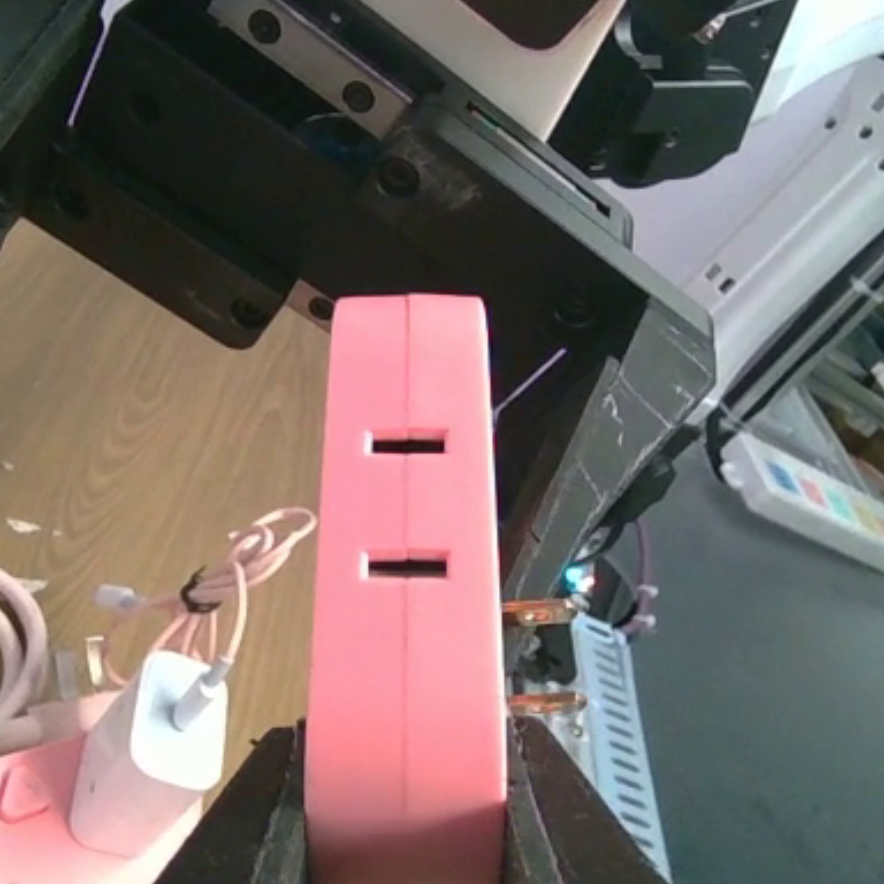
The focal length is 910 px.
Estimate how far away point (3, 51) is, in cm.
11.9
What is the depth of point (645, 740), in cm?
51.4
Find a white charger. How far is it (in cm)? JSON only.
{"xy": [148, 747], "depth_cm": 24.3}
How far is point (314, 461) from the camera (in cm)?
54.4
